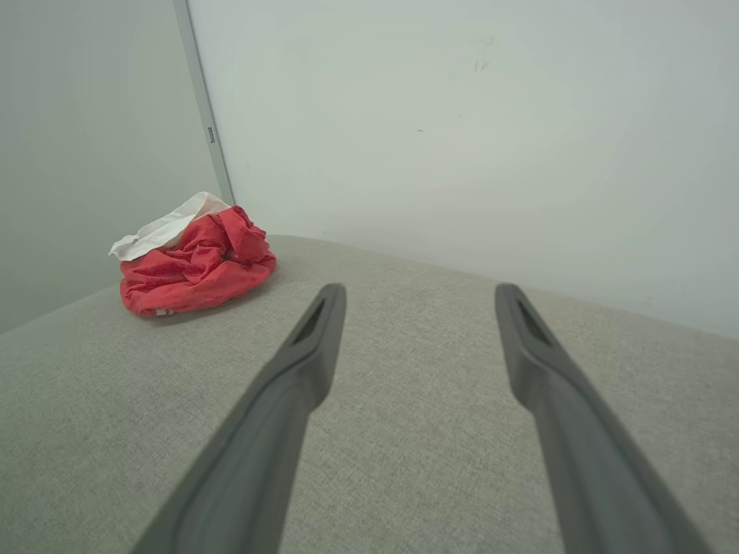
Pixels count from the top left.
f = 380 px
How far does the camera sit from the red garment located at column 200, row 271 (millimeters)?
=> It's about 422 mm away.
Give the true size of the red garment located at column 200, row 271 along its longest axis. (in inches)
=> I'd say 6.6 in.
